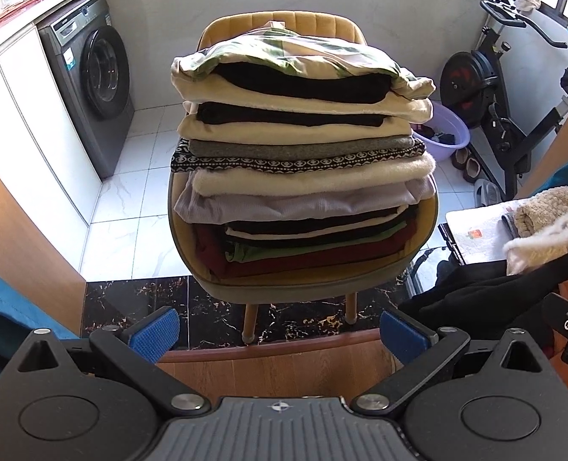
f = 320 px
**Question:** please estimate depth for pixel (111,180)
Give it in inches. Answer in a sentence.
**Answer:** It's 52.9 inches away.

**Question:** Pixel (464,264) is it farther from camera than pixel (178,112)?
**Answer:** Nope.

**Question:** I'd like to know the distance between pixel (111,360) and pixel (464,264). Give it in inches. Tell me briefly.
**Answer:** Around 27.2 inches, point to point.

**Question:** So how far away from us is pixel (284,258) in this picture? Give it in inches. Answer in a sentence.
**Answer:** I'd say 24.1 inches.

